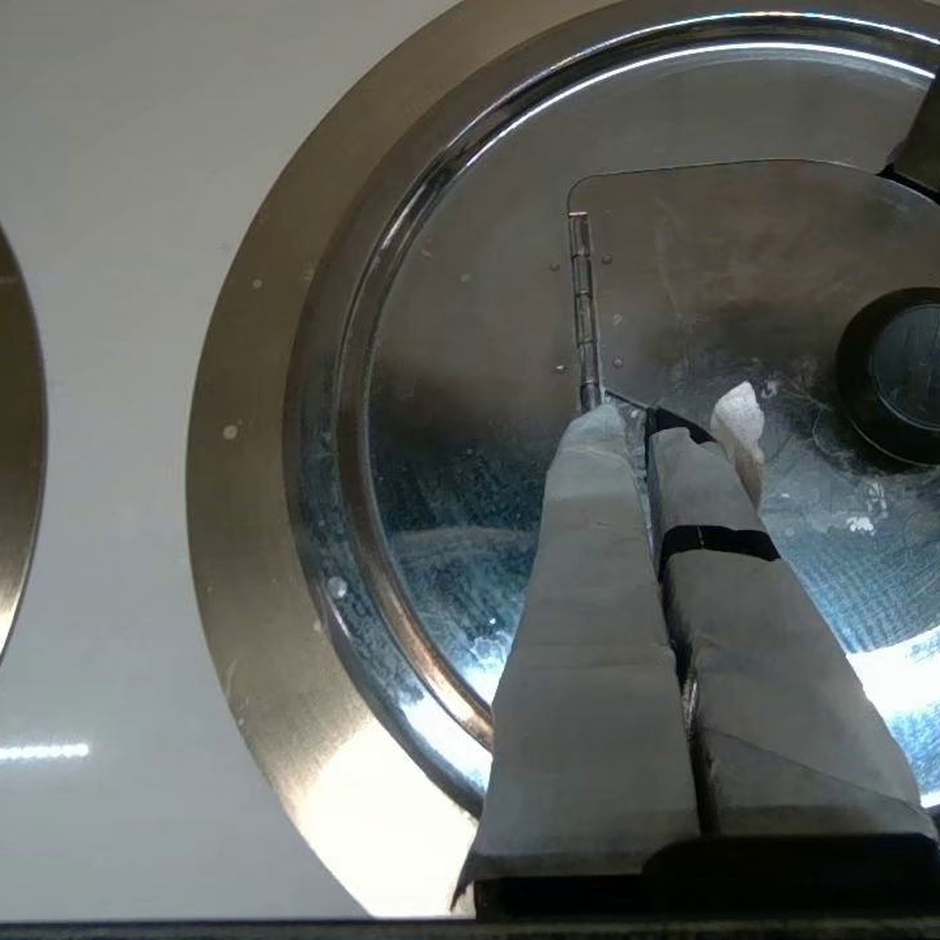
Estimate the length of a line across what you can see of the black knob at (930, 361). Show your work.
Physical size ≈ 4.1 cm
Opposite edges: (930, 287), (930, 465)
Size in pixels = 465 - 287 = 178 px
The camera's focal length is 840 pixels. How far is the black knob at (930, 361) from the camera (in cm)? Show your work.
Depth = focal length * physical size / size in pixels = 840 * 4.1 / 178 = 19.3 cm
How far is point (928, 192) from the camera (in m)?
0.22
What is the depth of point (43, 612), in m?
0.21
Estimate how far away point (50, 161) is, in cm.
24.6
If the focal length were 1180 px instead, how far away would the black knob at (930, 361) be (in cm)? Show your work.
Depth = focal length * physical size / size in pixels = 1180 * 4.1 / 178 = 27.2 cm
